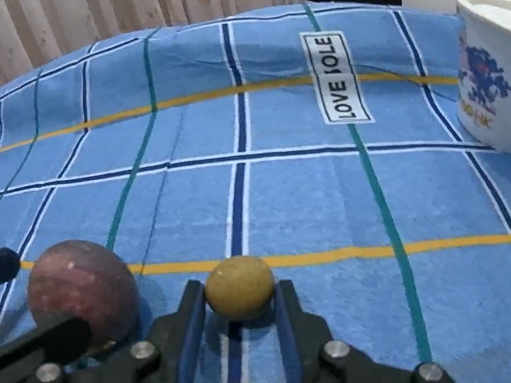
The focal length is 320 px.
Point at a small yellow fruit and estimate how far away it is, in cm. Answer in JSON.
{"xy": [240, 288], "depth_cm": 11.0}
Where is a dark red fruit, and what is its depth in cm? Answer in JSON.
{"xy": [82, 292], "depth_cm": 10.4}
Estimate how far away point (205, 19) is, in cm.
141.4
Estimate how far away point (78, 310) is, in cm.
10.3
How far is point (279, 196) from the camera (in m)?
0.169
